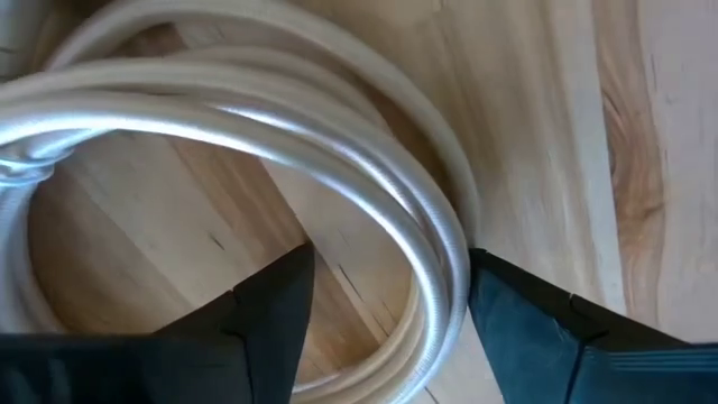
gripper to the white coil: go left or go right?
left
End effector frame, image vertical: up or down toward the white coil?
up
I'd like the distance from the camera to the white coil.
0.067 meters
